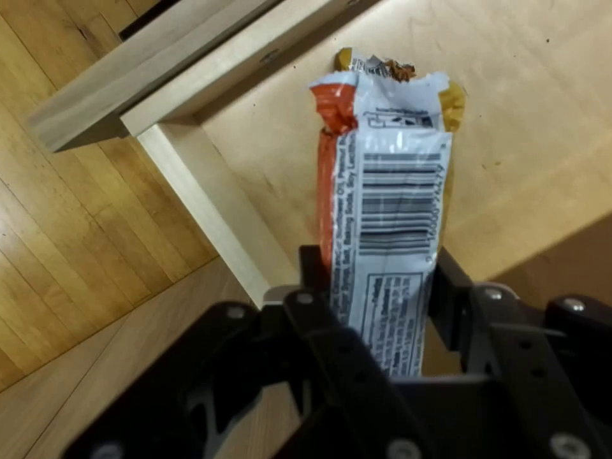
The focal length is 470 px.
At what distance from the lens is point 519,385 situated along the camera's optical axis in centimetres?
8.5

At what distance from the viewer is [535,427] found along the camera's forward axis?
0.242 ft

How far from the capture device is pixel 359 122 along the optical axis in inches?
5.28

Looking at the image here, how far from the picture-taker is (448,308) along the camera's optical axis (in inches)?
5.52

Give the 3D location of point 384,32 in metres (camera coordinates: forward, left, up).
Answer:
(0.299, -0.050, 0.126)

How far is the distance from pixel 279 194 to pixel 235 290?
0.41 m

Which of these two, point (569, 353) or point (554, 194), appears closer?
point (569, 353)

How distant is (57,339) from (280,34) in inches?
45.55

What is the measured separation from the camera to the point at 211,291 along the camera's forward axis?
30.97 inches

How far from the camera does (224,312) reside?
0.12 m

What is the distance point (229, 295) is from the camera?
2.318ft

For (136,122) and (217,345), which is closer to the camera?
(217,345)

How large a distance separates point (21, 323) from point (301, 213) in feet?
3.53

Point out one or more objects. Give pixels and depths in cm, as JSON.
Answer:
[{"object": "bar", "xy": [394, 203], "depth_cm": 14.0}]

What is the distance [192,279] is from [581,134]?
0.77 meters

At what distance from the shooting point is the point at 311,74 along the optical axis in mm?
305

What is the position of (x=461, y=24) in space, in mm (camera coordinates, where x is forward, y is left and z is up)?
(299, -98, 131)

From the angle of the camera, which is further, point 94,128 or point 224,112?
point 224,112
